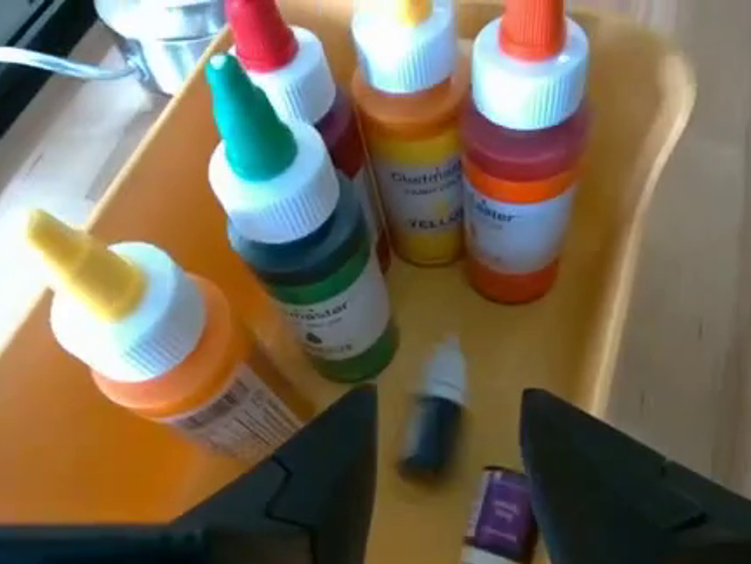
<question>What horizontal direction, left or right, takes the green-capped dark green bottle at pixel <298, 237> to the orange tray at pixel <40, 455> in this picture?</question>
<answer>left</answer>
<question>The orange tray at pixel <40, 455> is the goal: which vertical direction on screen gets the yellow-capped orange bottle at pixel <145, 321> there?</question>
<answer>down</answer>
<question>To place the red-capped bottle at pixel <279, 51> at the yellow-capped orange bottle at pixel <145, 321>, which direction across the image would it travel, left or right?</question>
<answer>left</answer>
